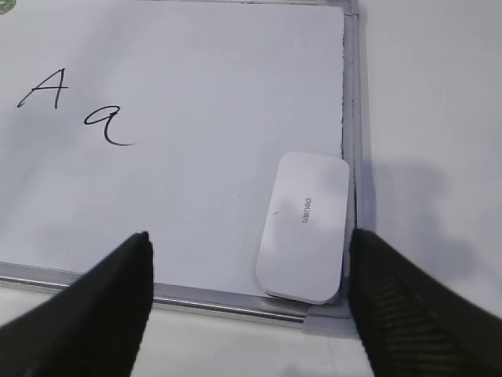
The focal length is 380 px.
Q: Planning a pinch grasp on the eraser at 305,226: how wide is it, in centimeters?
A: 6.3 cm.
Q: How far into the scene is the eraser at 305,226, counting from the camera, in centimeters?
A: 30.5 cm.
